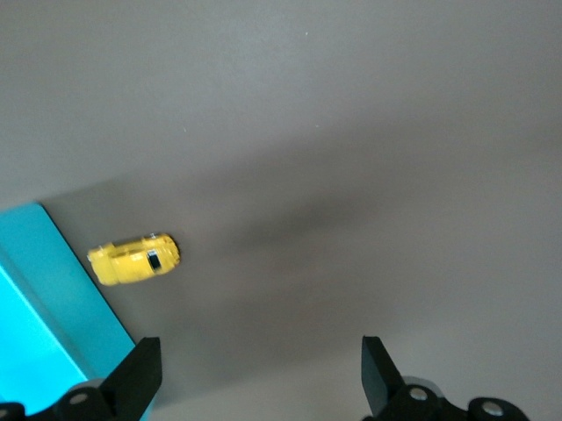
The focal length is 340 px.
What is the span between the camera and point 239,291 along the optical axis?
44.5 cm

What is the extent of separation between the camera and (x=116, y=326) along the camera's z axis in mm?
446

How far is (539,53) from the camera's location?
35.3cm

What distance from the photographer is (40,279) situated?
0.356 meters

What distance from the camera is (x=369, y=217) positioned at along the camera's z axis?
1.352 ft

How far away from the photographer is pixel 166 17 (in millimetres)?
338

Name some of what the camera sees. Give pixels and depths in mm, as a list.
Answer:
- whole car [134,259]: 393 mm

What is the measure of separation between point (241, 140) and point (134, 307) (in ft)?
0.876

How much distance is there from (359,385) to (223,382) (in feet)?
0.658

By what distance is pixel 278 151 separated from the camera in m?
0.384

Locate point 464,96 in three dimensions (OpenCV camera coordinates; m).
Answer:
(0.197, -0.129, 0.366)

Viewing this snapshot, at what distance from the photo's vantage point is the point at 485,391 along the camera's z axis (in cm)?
50.8

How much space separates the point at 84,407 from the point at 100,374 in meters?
0.347

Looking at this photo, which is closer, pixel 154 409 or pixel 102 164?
pixel 102 164

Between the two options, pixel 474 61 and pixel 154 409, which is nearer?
pixel 474 61

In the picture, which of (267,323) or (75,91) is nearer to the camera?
(75,91)

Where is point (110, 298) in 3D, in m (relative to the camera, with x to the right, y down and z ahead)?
(-0.230, 0.112, 0.448)

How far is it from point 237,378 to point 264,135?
0.350 m
